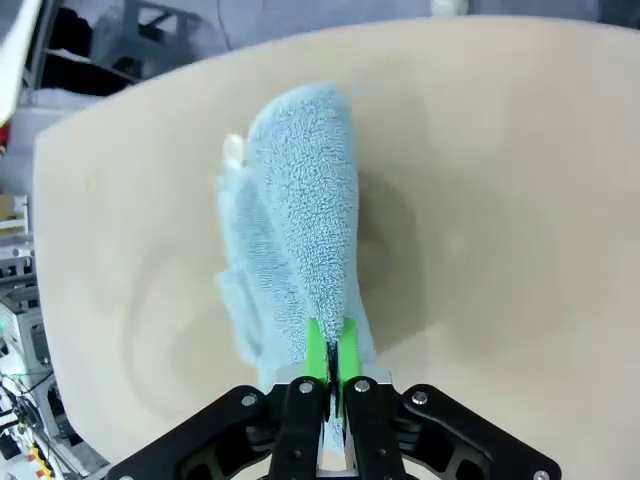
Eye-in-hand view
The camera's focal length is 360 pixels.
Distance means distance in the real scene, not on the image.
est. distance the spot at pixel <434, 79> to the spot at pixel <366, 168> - 3.0 inches
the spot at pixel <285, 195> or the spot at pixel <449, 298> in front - the spot at pixel <285, 195>
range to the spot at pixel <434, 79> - 8.2 inches
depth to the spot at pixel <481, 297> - 8.5 inches
